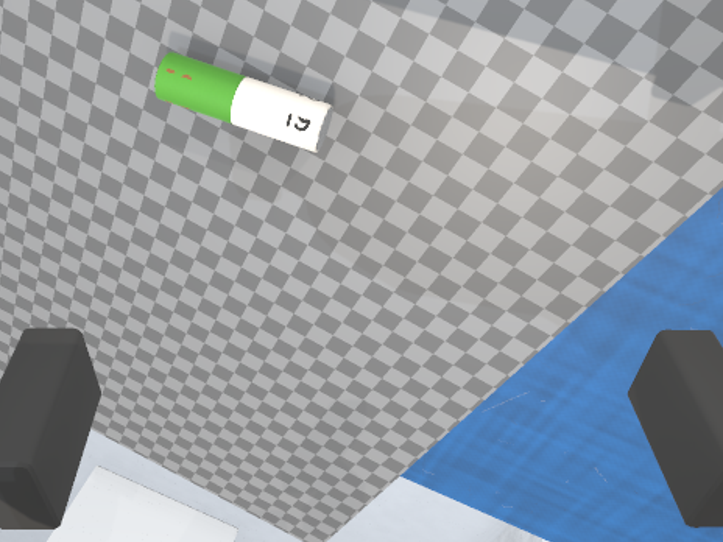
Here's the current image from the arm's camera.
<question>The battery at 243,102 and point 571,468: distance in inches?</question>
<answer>7.4 inches</answer>
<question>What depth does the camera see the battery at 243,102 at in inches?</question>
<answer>7.0 inches</answer>
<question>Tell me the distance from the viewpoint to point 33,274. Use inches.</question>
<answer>10.8 inches</answer>
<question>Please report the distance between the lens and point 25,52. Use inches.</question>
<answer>8.0 inches</answer>
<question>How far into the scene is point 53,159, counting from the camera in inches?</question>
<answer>9.0 inches</answer>
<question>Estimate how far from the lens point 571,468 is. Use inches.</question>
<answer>10.4 inches</answer>
